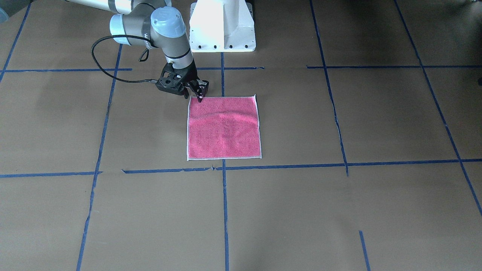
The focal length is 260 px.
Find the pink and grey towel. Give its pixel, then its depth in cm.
(218, 127), 88.7 cm
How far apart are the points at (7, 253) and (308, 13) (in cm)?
133.3
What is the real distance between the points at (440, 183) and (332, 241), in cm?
42.0
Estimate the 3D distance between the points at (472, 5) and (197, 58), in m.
1.285
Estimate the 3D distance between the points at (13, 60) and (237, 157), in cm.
90.9
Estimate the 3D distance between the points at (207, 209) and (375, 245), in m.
0.504
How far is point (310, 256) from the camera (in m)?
0.739
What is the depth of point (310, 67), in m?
1.018
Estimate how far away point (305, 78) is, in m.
0.997
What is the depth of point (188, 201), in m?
0.788
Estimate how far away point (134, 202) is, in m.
0.781
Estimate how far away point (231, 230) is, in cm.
75.6
